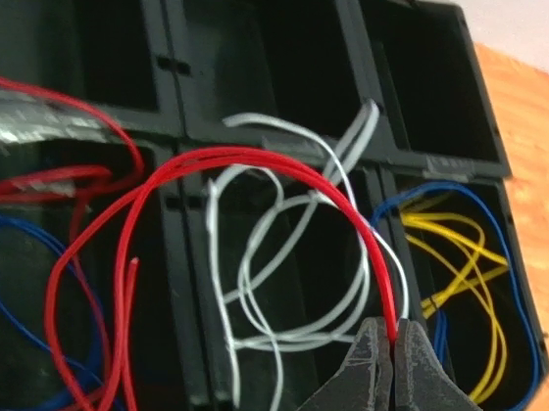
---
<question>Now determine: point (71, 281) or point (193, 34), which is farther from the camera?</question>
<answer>point (193, 34)</answer>
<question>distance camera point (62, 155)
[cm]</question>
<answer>28.5 centimetres</answer>
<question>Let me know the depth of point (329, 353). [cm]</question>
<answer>36.8 centimetres</answer>
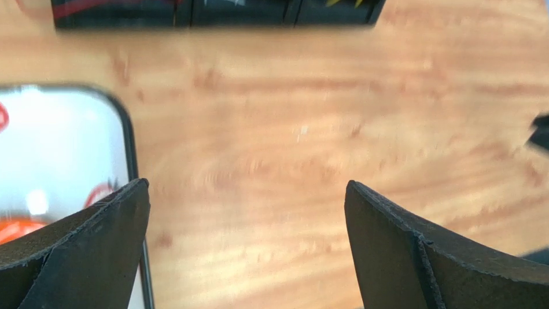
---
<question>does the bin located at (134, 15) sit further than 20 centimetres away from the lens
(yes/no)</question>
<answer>yes</answer>
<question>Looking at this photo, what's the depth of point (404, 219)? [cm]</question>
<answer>10.5 centimetres</answer>
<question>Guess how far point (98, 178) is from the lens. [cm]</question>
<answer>32.7 centimetres</answer>
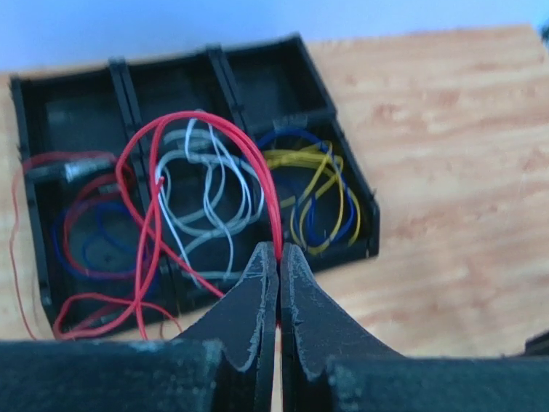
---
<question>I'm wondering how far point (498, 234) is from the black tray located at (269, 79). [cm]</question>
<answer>39.2 centimetres</answer>
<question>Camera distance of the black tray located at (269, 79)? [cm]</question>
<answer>69.5 centimetres</answer>
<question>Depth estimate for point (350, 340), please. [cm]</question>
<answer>7.8 centimetres</answer>
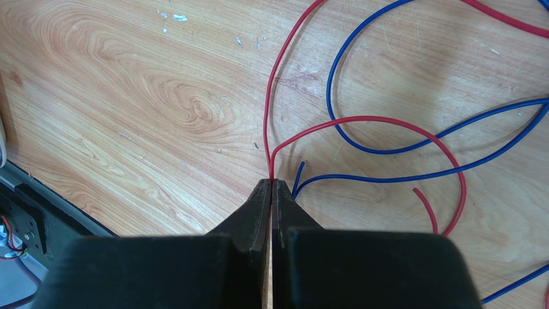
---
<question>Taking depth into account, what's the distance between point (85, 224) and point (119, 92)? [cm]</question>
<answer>18.7 centimetres</answer>
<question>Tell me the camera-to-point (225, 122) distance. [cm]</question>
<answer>15.9 centimetres</answer>
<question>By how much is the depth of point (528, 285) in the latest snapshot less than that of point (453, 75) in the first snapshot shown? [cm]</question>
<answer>34.2 centimetres</answer>
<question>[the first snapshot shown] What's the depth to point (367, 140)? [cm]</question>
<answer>33.6 centimetres</answer>
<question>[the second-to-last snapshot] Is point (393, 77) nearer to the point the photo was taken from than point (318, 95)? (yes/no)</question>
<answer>no</answer>
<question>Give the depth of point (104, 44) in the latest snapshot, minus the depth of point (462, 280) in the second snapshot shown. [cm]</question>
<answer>10.8 centimetres</answer>
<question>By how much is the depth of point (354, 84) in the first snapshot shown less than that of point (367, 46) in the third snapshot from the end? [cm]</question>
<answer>13.7 centimetres</answer>
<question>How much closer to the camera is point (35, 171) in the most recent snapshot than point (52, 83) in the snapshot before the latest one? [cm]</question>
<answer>30.1 centimetres</answer>
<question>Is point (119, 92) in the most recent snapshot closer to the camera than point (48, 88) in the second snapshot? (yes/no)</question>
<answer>yes</answer>
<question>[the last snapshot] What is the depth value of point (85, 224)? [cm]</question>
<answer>29.6 centimetres</answer>
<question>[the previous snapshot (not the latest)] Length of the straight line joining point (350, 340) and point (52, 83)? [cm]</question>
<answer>61.8 centimetres</answer>
